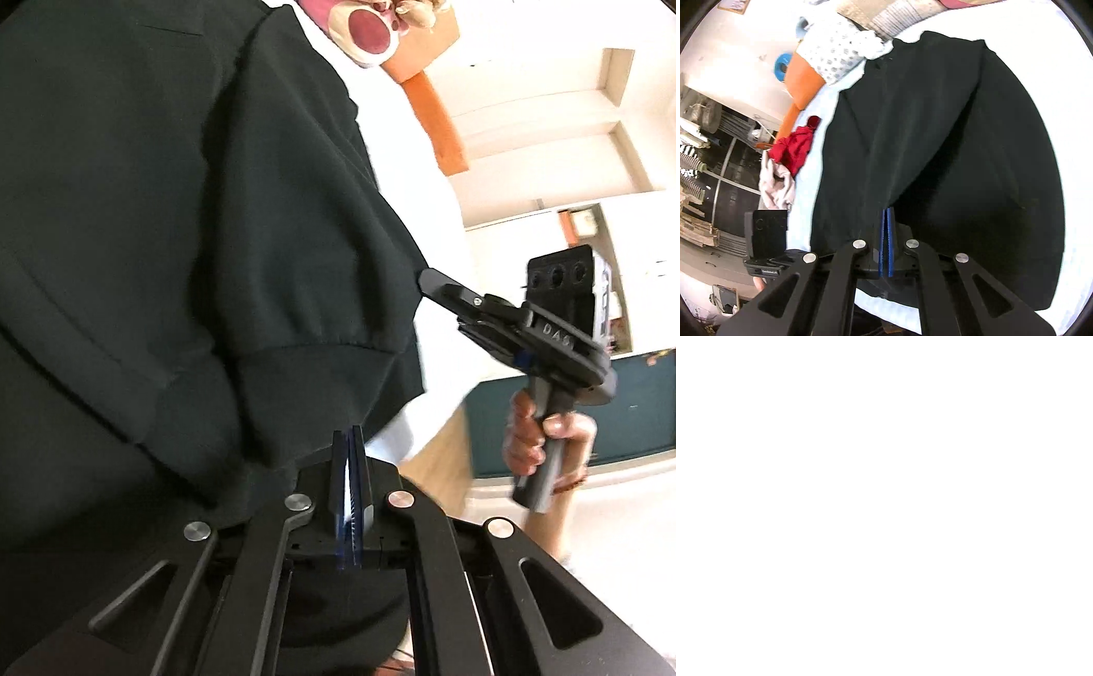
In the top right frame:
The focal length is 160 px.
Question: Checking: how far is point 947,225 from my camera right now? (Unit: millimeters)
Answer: 165mm

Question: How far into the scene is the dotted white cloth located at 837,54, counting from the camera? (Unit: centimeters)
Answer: 64.5cm

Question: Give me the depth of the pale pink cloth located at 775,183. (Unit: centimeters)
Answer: 69.5cm

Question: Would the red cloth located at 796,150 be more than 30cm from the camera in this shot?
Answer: yes

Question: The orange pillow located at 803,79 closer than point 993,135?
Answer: no

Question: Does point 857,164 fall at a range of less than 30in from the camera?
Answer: yes

